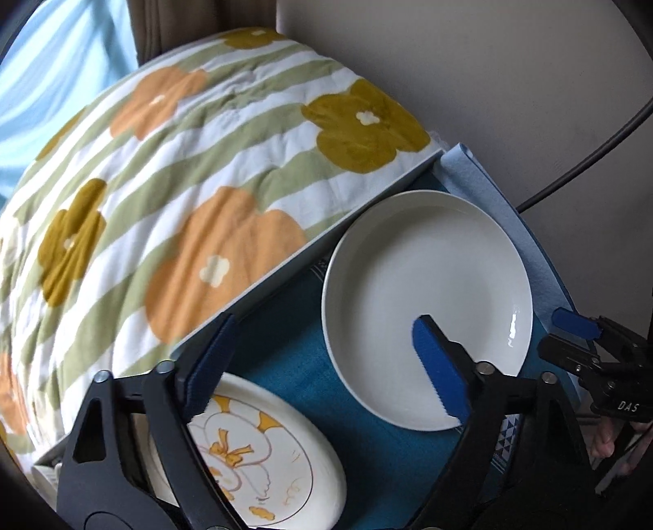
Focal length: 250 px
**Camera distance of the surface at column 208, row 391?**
7.2 cm

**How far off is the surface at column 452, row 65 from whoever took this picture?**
40.3 cm

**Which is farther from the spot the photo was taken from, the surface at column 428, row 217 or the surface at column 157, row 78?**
The surface at column 157, row 78

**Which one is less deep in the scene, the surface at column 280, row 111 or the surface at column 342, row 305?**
The surface at column 342, row 305

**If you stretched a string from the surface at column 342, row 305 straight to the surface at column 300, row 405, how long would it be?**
7.7 cm

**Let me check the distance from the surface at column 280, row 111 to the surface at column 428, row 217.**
41.9 cm

